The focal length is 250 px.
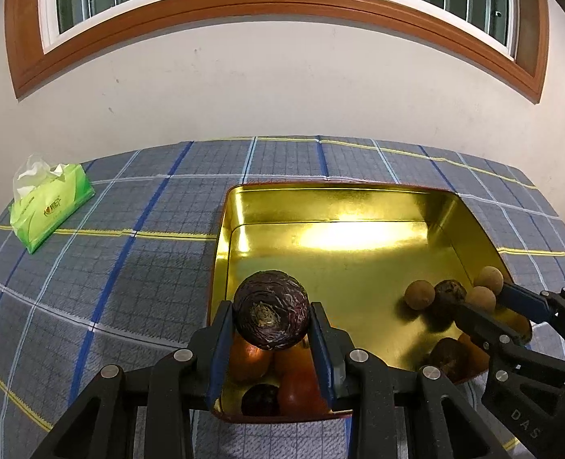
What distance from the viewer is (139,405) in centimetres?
5.6

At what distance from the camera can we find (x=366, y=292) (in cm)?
19.5

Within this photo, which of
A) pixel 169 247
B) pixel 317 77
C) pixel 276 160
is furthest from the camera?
pixel 317 77

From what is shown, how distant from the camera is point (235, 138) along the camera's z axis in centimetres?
39.5

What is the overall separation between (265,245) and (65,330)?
0.212 meters

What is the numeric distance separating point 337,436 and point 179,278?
0.176m

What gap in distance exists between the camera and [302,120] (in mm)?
505

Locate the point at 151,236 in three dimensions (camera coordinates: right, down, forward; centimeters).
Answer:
(-13.6, 0.6, 23.4)

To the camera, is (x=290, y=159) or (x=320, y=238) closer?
(x=320, y=238)

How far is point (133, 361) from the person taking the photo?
143mm

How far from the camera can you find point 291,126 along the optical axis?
513 mm

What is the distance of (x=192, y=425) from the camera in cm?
11.6

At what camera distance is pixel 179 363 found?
6.6cm

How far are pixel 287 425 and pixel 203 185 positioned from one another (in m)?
0.271

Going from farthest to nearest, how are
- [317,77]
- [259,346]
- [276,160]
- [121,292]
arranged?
[317,77]
[276,160]
[121,292]
[259,346]

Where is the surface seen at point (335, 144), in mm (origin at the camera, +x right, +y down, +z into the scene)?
(87, -141, 389)

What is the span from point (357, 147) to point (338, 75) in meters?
0.190

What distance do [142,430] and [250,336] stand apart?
11.7cm

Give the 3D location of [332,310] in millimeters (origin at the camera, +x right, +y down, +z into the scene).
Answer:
(39, 62, 182)

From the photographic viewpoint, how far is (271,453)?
0.107m

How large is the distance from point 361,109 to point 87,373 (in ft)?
2.029

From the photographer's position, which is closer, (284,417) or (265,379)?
(284,417)

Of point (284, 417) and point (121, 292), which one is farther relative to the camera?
point (121, 292)
